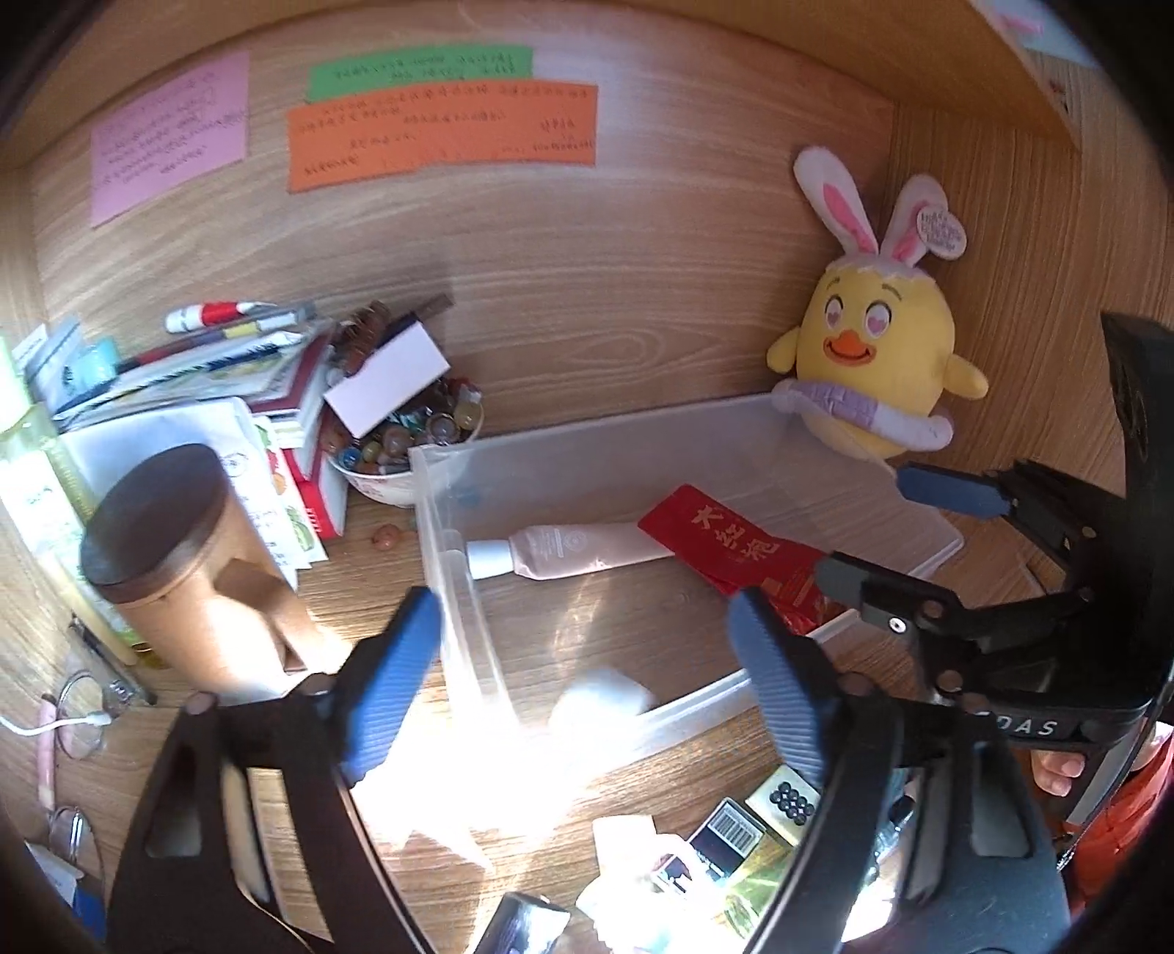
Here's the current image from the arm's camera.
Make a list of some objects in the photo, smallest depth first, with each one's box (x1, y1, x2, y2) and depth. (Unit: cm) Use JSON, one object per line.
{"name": "red book", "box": [247, 334, 329, 415], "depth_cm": 18.9}
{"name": "orange paper note", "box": [288, 79, 597, 192], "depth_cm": 20.0}
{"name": "clear plastic bin", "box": [412, 394, 962, 771], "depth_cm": 21.9}
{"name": "red book", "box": [282, 449, 349, 541], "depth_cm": 23.2}
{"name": "pink paper note", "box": [325, 321, 450, 436], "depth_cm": 23.8}
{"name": "bowl of beads", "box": [324, 377, 484, 508], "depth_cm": 24.7}
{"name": "red packet", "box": [638, 484, 845, 635], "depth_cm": 25.2}
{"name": "yellow chick plush toy", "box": [767, 148, 988, 458], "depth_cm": 29.1}

